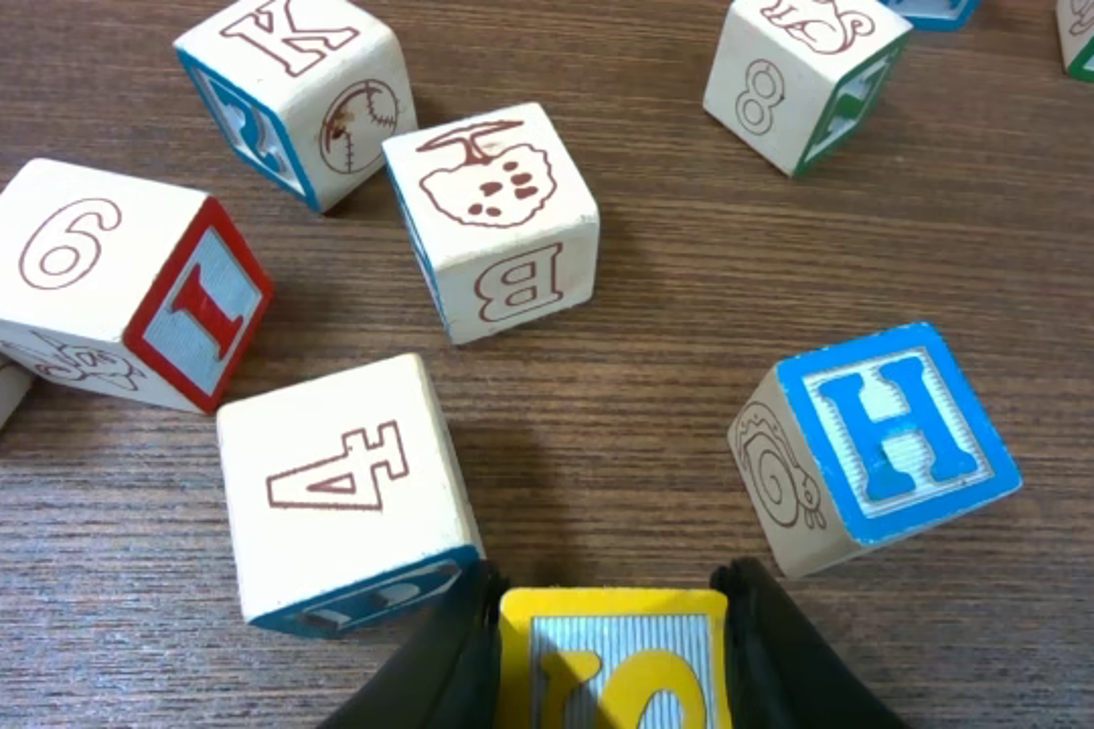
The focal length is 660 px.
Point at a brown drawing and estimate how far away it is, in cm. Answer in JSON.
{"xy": [319, 484], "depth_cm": 8.7}
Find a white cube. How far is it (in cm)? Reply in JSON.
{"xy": [493, 195], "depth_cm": 11.2}
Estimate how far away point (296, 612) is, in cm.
8.2
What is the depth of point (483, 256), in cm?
10.8
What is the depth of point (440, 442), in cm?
9.2
